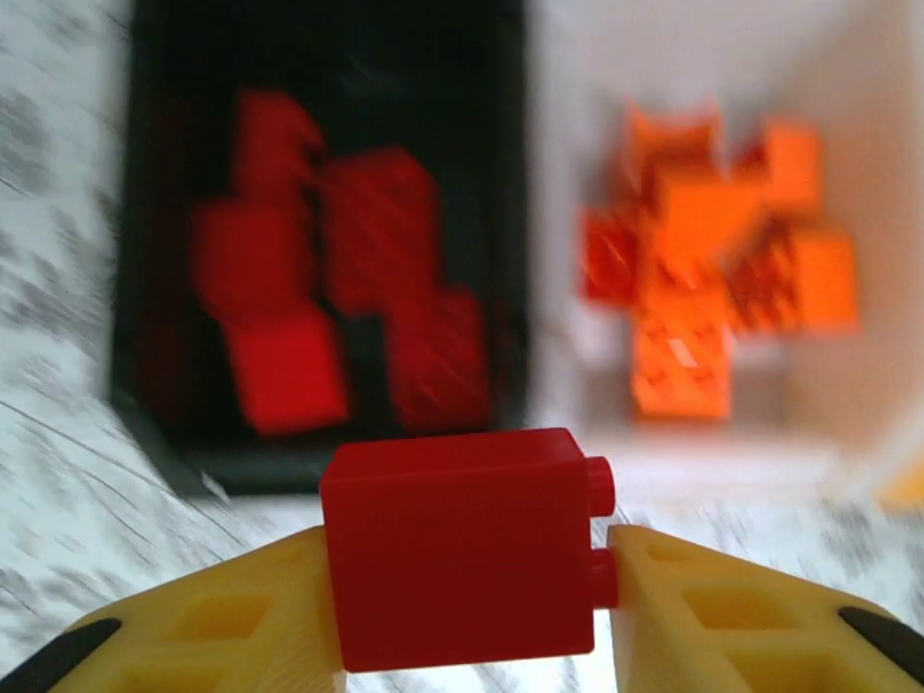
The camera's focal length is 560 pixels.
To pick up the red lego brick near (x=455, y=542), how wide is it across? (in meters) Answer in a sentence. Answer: The physical width of the red lego brick near (x=455, y=542) comes out to 0.04 meters.
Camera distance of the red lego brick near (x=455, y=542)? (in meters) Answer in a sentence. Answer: Measured from the camera, the red lego brick near (x=455, y=542) is 0.08 meters away.
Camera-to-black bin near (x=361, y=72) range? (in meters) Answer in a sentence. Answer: The black bin near (x=361, y=72) appears at a camera distance of 0.23 meters.
